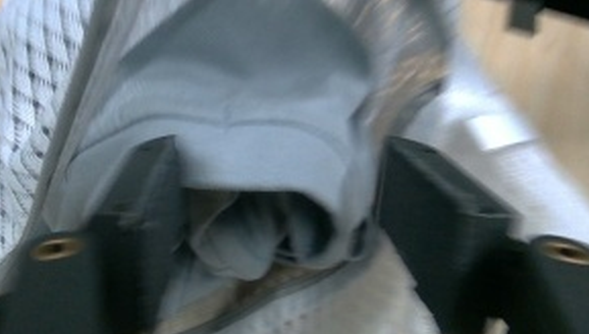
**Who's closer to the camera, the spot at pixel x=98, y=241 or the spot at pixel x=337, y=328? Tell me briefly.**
The spot at pixel x=98, y=241 is closest.

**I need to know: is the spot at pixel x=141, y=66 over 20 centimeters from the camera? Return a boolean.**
False

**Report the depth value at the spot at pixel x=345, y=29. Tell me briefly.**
Looks like 11.3 centimeters.

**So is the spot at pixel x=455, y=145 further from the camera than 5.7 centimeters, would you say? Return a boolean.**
True

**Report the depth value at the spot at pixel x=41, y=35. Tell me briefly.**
It's about 12.2 centimeters away.

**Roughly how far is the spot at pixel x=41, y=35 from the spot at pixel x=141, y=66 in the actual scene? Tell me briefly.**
About 4.5 centimeters, straight-line.

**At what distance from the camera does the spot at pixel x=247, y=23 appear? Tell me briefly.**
It's 10.0 centimeters away.

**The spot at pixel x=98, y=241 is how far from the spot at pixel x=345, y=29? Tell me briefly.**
Somewhere around 7.9 centimeters.

